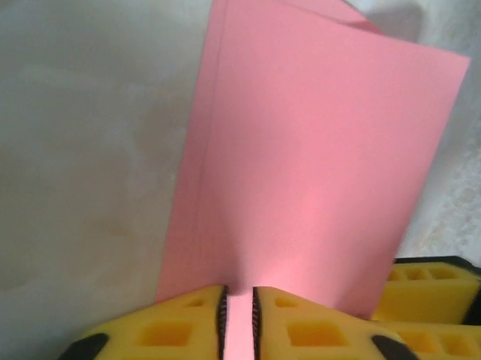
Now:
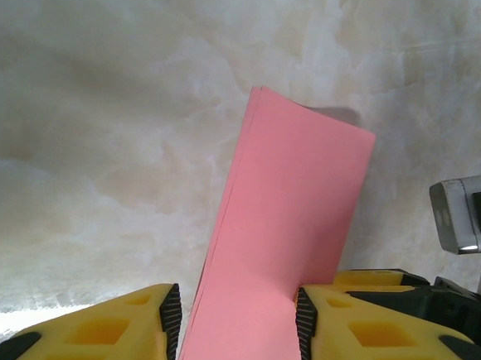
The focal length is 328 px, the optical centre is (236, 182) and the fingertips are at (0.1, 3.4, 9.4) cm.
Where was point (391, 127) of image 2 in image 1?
[472, 34]
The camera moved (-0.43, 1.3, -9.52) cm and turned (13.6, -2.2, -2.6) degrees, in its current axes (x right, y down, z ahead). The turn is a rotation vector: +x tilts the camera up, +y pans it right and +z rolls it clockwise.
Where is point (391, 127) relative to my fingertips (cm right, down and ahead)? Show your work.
Same point in image 1: (472, 34)
Lens distortion: small
Corrected for the turn = (472, 34) rotated by (-13.6, 2.2, 2.6) degrees = (479, 128)
Disparity in x = 479 - 391 = 88 px
Pixels from centre = 479 - 236 = 243 px
Depth = (focal length * move right - pixels from centre * move ahead) / disparity = (328 * (-0.43) - 243 * (-9.52)) / 88 = (-141.04 - (-2313.36)) / 88 = 2172.32 / 88 = 24.7 cm
Right of the camera = (x - centre x) * depth / focal length = (391 - 236) * 24.7 / 328 = 11.7 cm
Down from the camera = (y - centre y) * depth / focal length = (127 - 182) * 24.7 / 328 = -4.1 cm
Offset = (right, down, depth) - fingertips = (11.7, -4.1, 24.7) - (0.1, 3.4, 9.4) = (11.6, -7.5, 15.3) cm
Between the fingers? no
